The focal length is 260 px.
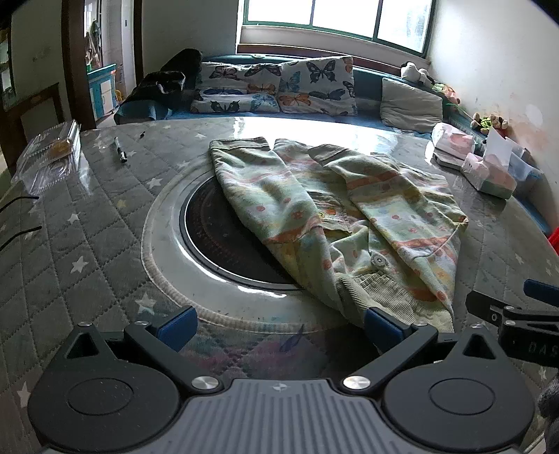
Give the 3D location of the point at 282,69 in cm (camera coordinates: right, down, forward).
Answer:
(1.1, -124.9, 153.5)

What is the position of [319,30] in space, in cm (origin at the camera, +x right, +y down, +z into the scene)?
(37.6, -213.2, 190.3)

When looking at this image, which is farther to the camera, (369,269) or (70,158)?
(70,158)

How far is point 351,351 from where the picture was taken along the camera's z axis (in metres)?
0.19

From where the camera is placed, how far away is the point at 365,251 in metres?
0.27

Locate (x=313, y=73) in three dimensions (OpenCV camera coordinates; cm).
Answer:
(23.2, -124.1, 156.3)

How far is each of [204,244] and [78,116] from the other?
8.886 feet

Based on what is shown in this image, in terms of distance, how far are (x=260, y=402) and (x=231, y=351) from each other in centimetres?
14.3

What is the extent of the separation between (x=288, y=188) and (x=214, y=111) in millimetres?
1492

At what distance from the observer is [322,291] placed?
0.21 meters

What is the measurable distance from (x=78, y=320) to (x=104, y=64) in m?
4.37

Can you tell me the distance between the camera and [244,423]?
45 mm

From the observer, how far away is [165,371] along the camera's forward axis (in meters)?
0.06

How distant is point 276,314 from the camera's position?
213 mm

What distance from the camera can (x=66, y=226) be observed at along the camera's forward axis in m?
0.26

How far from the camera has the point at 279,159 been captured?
372mm

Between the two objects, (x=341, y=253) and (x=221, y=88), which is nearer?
(x=341, y=253)

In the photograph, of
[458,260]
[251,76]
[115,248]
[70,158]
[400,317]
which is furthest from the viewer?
[251,76]

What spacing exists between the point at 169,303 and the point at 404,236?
252 mm

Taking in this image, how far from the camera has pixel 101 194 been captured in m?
0.31

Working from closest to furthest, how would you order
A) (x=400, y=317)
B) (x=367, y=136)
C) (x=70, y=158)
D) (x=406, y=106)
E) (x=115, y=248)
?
1. (x=400, y=317)
2. (x=115, y=248)
3. (x=70, y=158)
4. (x=367, y=136)
5. (x=406, y=106)

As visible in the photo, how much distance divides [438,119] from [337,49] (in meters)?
1.23

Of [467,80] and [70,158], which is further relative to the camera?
[467,80]
